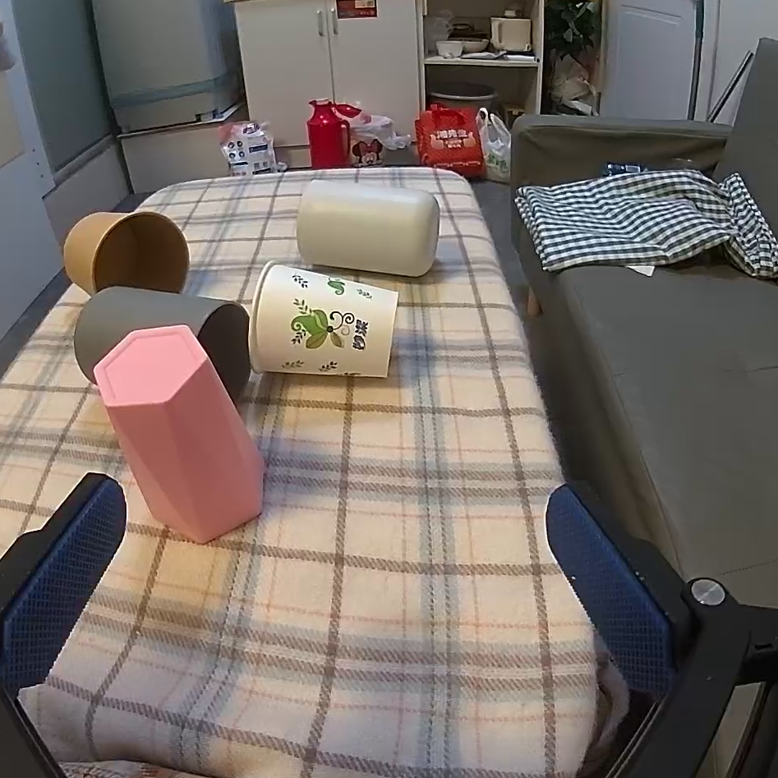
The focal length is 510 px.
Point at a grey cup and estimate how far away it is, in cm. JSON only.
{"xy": [112, 314], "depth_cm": 28.0}
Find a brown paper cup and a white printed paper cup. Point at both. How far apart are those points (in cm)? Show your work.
Brown paper cup: pixel (140, 251), depth ≈ 39.8 cm
White printed paper cup: pixel (313, 321), depth ≈ 28.6 cm
Gap in the image plane ≈ 16.5 cm
Depth gap = 39.8 - 28.6 = 11.2 cm
Straight-line distance = sqrt(gap in the image plane^2 + depth gap^2) = sqrt(16.5^2 + 11.2^2) = 19.9 cm
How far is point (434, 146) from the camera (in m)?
1.75
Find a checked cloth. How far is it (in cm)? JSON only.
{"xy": [377, 659], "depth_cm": 18.3}
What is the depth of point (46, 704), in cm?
15.6
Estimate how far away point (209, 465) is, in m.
0.21
